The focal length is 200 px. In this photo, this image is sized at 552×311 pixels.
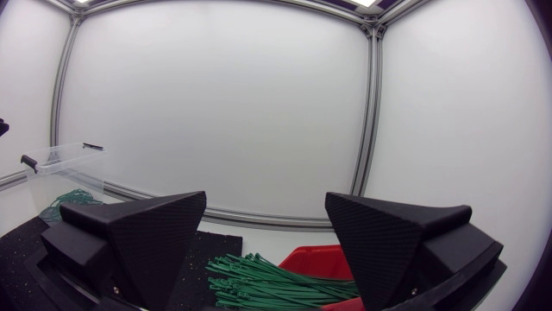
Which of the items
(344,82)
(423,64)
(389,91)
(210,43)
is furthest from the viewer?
(344,82)

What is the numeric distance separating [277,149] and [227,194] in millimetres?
218

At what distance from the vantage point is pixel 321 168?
63.0 cm

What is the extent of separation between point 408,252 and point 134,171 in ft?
2.47

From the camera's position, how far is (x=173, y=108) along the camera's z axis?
0.57 metres

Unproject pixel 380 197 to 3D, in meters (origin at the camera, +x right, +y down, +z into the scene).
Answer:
(0.341, 0.156, 0.508)

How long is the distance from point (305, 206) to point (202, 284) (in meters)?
0.44

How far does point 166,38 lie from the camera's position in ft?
1.77

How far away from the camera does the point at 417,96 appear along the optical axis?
0.39m

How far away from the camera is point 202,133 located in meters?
0.59

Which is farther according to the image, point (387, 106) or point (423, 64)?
point (387, 106)

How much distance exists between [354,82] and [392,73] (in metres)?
0.14

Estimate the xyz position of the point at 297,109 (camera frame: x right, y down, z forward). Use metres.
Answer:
(0.092, -0.114, 0.603)

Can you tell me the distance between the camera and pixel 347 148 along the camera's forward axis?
630 mm

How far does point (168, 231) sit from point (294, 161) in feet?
1.87

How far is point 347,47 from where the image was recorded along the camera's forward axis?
23.27 inches

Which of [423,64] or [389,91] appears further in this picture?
[389,91]

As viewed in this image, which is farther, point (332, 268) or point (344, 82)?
point (344, 82)

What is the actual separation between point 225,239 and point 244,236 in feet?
0.25

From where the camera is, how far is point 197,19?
0.54 meters

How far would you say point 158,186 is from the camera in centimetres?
59.4

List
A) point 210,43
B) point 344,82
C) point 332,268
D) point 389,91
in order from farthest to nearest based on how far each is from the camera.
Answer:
point 344,82, point 210,43, point 389,91, point 332,268

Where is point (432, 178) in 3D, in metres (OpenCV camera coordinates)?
(0.372, 0.074, 0.322)
